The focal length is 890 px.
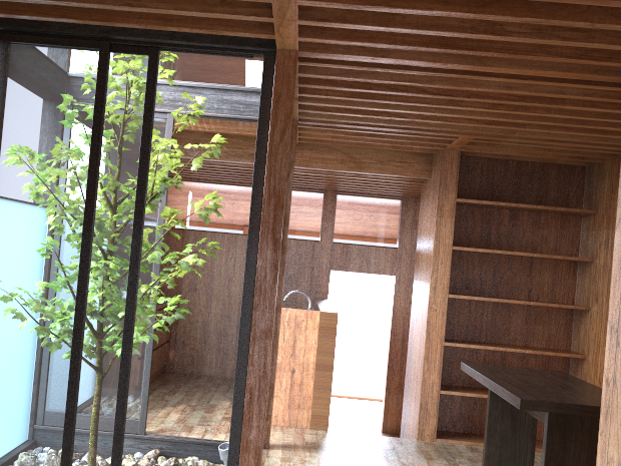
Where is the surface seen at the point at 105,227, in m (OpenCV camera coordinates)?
(-0.98, -0.02, 4.19)

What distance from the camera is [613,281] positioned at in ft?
13.9

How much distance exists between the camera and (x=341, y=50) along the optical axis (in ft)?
13.6

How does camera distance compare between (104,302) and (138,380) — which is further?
(138,380)

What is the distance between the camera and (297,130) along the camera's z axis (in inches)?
264

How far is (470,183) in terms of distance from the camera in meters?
7.46

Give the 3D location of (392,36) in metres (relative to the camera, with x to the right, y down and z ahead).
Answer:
(0.35, -0.85, 3.90)

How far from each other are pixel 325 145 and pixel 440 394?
2.28 meters

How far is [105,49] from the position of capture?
13.6 ft

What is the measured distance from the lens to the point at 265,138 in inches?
165

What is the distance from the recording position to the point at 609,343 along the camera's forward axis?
420cm

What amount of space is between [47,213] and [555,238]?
15.3ft

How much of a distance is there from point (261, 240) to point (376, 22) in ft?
3.70

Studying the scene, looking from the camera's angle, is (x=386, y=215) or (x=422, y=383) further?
(x=386, y=215)

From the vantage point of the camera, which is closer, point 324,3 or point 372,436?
point 324,3

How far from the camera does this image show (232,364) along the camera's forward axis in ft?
31.2

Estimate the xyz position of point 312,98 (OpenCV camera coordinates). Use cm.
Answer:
(1, -83, 549)

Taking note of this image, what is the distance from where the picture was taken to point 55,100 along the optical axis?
13.6ft

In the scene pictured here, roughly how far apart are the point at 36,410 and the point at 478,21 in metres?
2.63

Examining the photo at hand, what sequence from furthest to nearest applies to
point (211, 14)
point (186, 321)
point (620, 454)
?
point (186, 321) > point (620, 454) > point (211, 14)

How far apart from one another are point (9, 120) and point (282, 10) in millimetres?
1514

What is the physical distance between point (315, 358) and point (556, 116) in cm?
280

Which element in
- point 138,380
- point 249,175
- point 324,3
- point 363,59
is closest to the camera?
point 324,3
